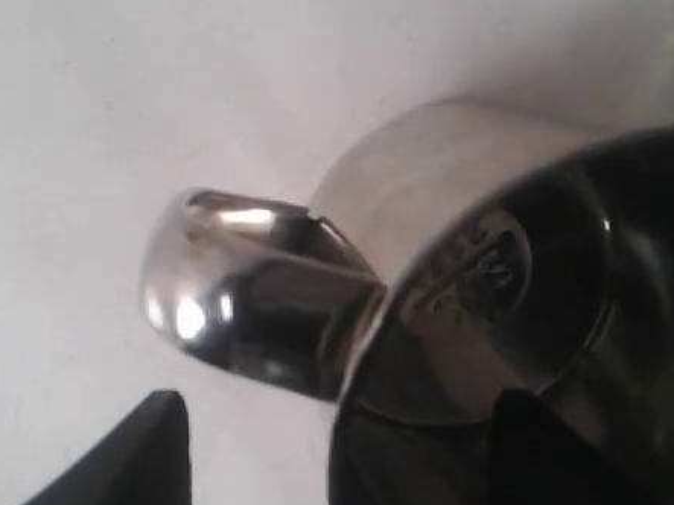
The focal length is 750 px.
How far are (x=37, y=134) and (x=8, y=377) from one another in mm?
49

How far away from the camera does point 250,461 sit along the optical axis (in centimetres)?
16.5

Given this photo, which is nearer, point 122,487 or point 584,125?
point 122,487

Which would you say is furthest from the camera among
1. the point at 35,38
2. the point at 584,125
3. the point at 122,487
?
the point at 584,125

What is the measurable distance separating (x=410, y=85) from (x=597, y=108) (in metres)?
0.042

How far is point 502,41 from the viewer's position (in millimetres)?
155

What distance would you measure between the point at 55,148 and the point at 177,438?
0.067 meters

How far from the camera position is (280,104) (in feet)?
0.491

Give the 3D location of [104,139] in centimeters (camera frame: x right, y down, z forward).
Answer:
(-4.5, -2.2, 14.5)

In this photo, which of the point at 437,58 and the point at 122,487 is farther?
the point at 437,58

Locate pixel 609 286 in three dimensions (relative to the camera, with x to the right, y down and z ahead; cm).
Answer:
(6.2, 0.8, 17.2)

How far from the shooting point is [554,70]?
0.158 metres

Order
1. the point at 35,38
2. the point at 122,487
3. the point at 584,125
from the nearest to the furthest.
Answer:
the point at 122,487 → the point at 35,38 → the point at 584,125

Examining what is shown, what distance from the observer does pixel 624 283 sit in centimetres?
17.0

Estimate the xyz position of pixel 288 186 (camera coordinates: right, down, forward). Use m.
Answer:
(-0.010, -0.014, 0.154)

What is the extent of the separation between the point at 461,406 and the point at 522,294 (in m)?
0.029

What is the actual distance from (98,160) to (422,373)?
0.083m

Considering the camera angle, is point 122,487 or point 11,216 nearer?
point 122,487

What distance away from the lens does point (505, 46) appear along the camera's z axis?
0.155 m

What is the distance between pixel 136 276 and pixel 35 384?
1.18 inches

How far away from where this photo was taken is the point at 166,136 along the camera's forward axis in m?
0.147

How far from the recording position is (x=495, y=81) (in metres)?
0.156

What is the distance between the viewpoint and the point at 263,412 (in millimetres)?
163
